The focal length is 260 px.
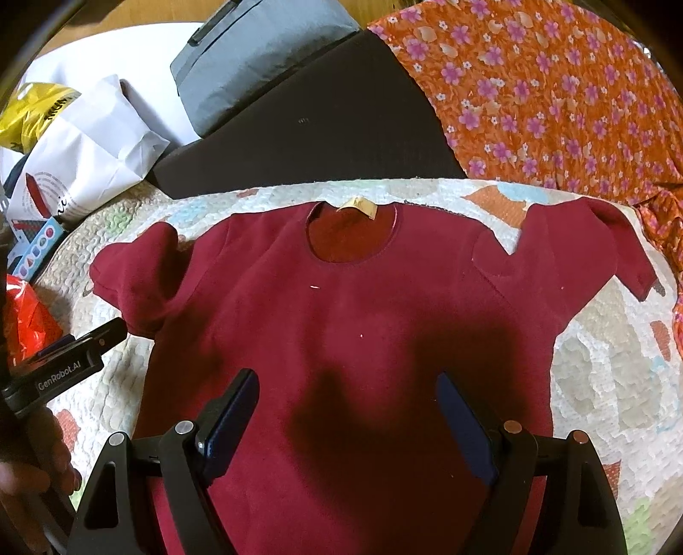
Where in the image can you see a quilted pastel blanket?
(605, 384)

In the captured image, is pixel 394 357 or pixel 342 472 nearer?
pixel 342 472

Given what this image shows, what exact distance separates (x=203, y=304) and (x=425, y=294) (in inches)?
8.26

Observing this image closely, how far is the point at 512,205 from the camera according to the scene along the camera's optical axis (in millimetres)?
287

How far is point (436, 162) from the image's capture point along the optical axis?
13.65 inches

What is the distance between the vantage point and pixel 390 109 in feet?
0.972

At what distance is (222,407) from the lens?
0.083 m

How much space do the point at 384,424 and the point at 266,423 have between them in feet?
0.264

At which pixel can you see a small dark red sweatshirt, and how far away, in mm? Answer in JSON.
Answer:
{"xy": [341, 324], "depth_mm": 207}

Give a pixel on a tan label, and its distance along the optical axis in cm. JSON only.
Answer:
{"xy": [358, 207], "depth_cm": 27.2}

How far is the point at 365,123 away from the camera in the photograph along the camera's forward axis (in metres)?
0.321

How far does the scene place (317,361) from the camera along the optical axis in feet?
0.620

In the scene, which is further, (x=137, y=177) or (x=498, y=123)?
(x=137, y=177)

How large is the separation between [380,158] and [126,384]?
454 millimetres

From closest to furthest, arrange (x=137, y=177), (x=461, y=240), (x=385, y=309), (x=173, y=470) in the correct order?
(x=173, y=470) < (x=385, y=309) < (x=461, y=240) < (x=137, y=177)

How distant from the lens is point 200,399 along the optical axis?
0.181 m

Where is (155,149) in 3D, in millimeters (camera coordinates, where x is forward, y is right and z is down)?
(419, -438, -358)

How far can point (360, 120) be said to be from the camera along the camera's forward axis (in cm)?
31.8

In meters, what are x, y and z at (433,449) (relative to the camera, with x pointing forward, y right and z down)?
(0.139, 0.056, 0.091)

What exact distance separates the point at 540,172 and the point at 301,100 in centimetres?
39.6
